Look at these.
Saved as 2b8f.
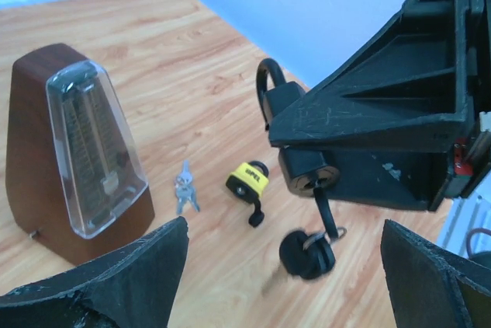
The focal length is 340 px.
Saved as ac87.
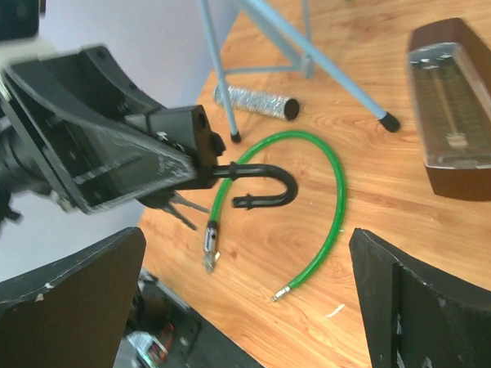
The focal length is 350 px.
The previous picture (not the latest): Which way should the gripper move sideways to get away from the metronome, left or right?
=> right
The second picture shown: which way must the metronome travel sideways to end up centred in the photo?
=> left
